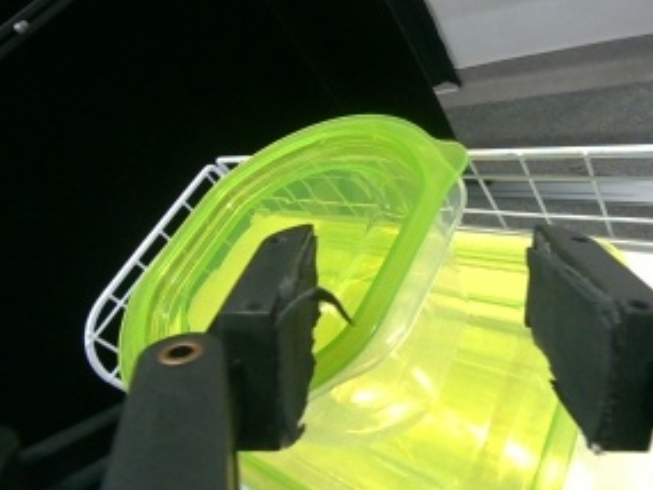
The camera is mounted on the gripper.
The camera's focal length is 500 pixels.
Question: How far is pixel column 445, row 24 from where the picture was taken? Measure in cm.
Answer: 170.9 cm.

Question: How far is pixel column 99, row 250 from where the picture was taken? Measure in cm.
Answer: 116.6 cm.

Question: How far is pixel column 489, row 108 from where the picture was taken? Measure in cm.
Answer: 164.5 cm.

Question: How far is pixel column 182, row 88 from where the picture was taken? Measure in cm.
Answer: 120.5 cm.

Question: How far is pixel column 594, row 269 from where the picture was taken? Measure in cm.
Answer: 7.8 cm.

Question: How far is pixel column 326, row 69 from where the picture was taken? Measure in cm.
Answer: 127.7 cm.

